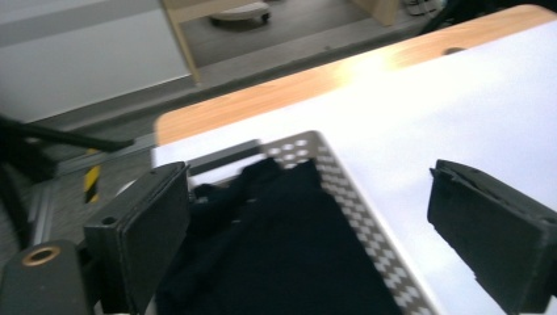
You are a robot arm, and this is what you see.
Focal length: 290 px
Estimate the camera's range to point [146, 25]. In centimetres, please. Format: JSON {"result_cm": 120}
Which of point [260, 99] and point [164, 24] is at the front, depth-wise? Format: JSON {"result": "point [260, 99]"}
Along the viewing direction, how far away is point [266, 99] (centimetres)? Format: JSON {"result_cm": 49}
